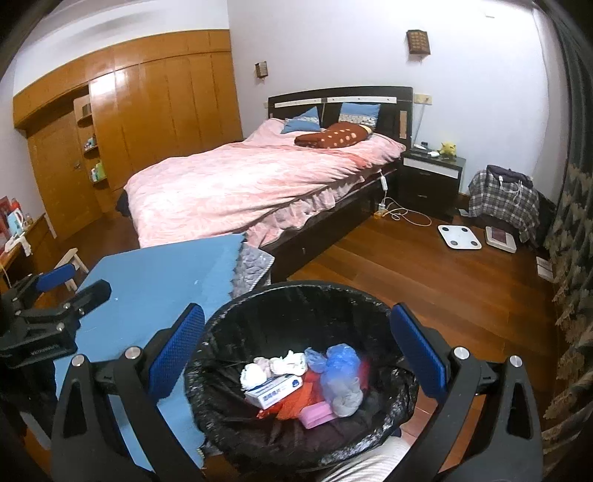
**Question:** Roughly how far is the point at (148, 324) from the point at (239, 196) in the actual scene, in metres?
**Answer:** 0.658

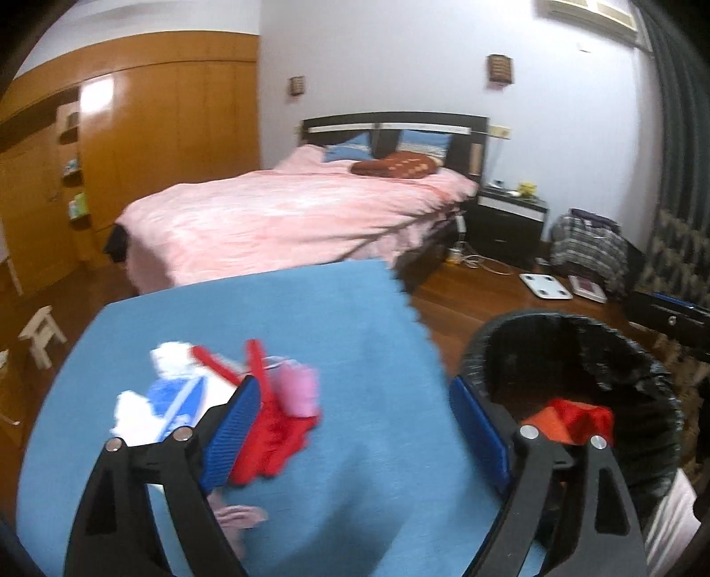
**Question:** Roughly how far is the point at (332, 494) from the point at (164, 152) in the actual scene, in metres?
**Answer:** 3.270

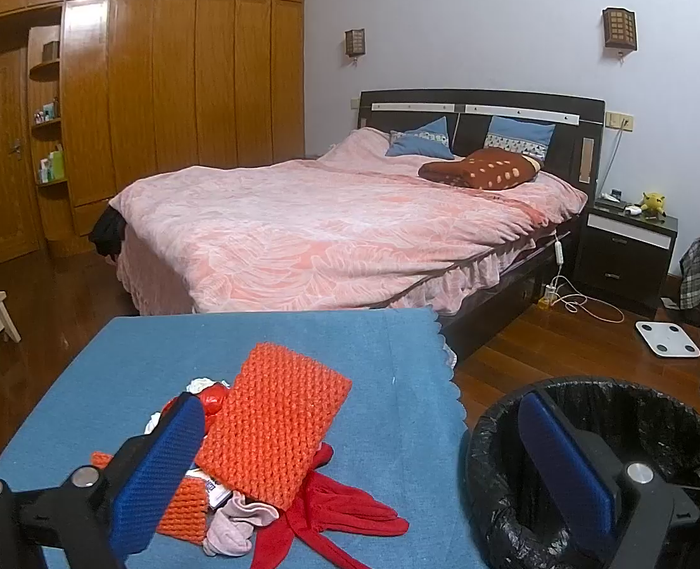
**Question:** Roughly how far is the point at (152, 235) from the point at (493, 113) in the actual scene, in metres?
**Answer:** 2.064

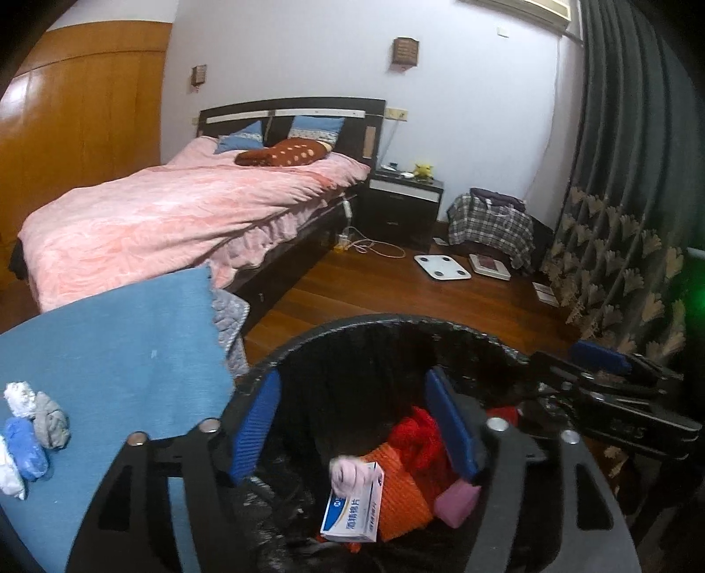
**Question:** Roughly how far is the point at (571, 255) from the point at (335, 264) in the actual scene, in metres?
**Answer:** 1.484

